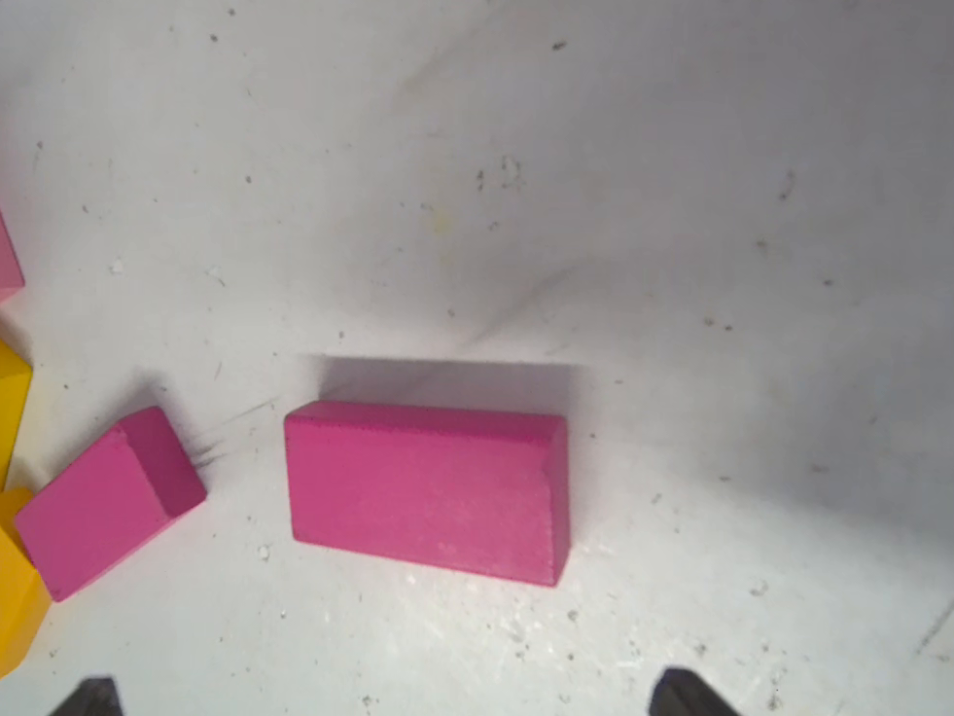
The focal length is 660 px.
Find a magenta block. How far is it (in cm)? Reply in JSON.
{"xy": [130, 485], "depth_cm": 17.4}
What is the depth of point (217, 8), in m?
0.156
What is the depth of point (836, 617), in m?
0.119
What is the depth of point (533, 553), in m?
0.128
